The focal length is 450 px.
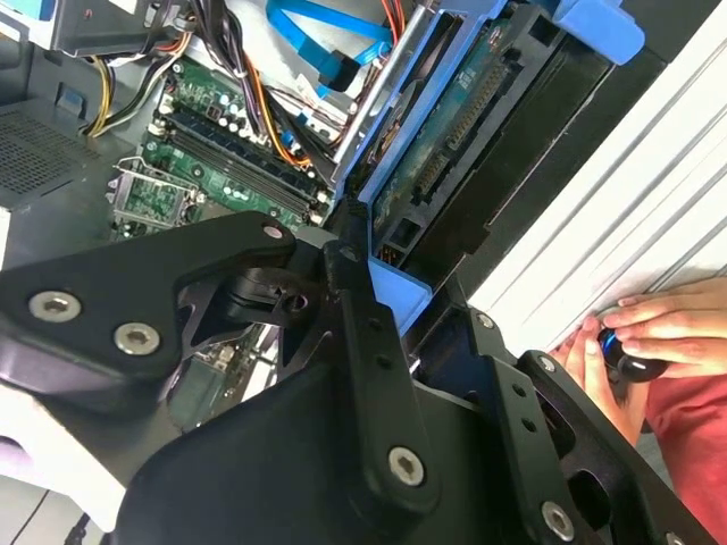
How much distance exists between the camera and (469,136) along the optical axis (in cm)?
11.4

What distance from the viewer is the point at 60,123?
0.37 m

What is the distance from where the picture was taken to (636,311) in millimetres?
417

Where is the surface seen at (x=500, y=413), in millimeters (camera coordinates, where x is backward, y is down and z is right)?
(-83, 27, 26)

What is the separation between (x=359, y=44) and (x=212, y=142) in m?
0.14

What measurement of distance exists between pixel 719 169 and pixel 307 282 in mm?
425

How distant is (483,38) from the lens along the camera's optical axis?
11.4cm

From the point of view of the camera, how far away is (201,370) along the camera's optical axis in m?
0.44

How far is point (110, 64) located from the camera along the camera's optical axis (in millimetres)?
333

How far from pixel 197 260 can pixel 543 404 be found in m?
0.09

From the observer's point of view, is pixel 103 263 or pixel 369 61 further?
pixel 369 61

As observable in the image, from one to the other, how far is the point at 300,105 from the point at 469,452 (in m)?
0.29

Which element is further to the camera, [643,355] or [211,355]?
[211,355]

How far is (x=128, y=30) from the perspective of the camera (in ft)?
0.90

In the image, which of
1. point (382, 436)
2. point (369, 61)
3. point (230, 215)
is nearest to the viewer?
point (382, 436)

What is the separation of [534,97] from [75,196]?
346 millimetres

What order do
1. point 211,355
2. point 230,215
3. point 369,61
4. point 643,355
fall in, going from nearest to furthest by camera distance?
point 230,215 < point 369,61 < point 643,355 < point 211,355

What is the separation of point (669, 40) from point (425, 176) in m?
0.15

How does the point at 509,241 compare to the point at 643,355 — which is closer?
the point at 509,241

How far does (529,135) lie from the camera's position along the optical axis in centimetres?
10.9

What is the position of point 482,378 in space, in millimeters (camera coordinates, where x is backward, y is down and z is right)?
(-98, 23, 26)

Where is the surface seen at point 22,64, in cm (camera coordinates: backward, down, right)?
(-36.3, -16.8, -27.7)

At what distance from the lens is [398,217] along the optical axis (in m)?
0.13
